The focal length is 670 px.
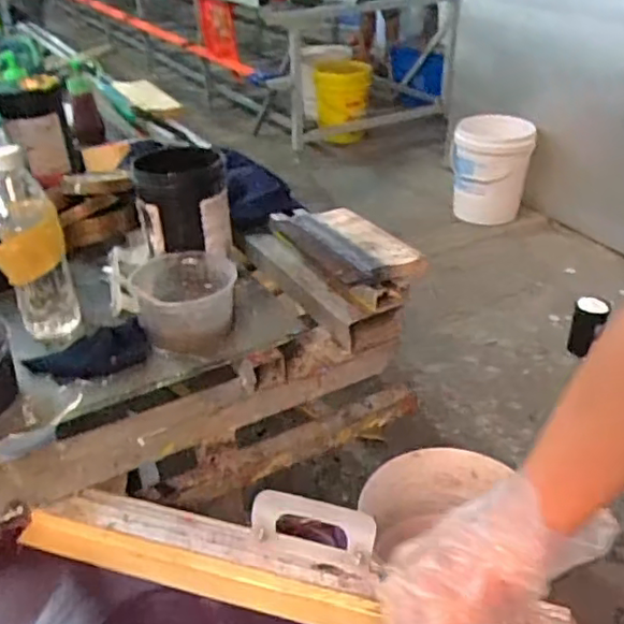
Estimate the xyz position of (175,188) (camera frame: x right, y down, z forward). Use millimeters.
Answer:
(-147, -133, 724)

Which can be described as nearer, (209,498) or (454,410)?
(209,498)

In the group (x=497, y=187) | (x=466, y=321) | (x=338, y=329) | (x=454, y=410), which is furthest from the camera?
(x=497, y=187)

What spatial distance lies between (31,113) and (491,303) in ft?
5.113

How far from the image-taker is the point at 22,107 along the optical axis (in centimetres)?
104.1

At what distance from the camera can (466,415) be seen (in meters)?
1.786

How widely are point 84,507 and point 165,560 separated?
0.100m

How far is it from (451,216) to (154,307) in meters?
2.090

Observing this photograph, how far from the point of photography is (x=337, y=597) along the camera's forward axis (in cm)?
61.1

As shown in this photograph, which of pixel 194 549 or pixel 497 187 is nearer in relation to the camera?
pixel 194 549

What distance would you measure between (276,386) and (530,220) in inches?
83.66

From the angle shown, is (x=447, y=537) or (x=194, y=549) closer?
(x=447, y=537)

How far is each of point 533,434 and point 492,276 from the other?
2.310ft

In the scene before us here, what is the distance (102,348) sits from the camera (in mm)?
714

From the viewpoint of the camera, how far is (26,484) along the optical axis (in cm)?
64.4

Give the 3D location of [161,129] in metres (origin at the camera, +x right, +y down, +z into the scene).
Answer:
(-0.270, -0.327, 1.205)

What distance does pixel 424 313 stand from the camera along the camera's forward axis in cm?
210.7

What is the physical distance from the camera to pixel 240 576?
62.1cm

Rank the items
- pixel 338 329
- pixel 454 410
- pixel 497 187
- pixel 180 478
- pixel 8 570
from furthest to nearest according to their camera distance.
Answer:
1. pixel 497 187
2. pixel 454 410
3. pixel 338 329
4. pixel 180 478
5. pixel 8 570

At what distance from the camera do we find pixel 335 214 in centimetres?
86.9

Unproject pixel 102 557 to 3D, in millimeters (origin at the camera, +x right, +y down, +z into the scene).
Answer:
(-204, 239, 645)

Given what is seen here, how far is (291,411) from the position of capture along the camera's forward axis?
2.514ft

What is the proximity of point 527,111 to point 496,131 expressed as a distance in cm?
12.3
